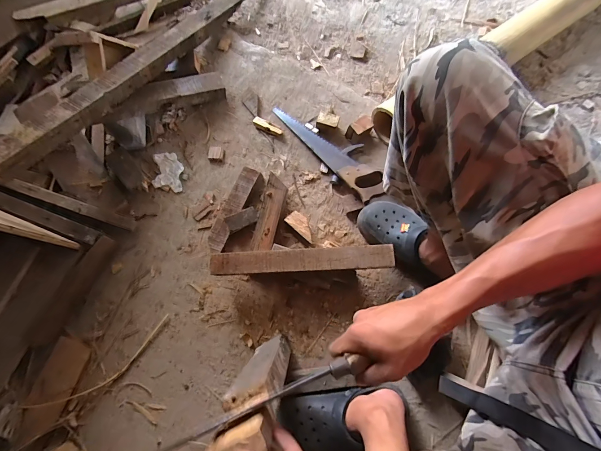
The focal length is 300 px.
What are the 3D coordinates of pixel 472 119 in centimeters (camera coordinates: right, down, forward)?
(18.8, -11.6, 33.2)

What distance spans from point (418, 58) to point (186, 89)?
2.303 feet

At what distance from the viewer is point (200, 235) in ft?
2.66

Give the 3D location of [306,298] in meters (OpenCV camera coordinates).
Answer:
(0.015, 0.180, 0.742)

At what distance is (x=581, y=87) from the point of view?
0.89 m

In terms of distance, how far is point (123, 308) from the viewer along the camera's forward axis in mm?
770

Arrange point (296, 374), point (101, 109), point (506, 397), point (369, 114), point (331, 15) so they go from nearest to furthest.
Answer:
point (506, 397) < point (296, 374) < point (101, 109) < point (369, 114) < point (331, 15)

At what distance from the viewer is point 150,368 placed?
740mm

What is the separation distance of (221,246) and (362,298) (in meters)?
0.38

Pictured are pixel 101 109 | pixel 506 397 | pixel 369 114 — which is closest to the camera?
pixel 506 397

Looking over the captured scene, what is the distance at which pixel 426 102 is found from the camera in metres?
0.35

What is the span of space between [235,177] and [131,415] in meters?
0.64

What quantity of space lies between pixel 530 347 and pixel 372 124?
2.022 ft

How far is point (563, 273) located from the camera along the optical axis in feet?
0.98

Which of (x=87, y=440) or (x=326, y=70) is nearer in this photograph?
(x=87, y=440)

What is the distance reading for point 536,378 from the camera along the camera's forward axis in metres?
0.36

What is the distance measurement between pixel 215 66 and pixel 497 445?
3.580ft

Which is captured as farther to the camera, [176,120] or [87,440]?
[176,120]

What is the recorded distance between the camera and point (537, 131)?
0.32 metres

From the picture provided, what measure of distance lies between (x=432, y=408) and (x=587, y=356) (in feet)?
1.35

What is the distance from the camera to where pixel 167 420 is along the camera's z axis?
0.69 m

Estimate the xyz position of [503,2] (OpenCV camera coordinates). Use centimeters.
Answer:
(67.6, -73.9, 100.6)

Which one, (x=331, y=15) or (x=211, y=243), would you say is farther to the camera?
(x=331, y=15)
